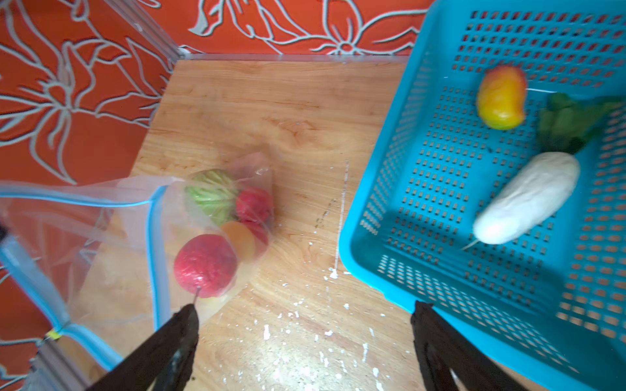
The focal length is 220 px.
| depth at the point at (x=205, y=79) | 22.0 inches |
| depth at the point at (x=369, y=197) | 10.2 inches |
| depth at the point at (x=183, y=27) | 21.5 inches |
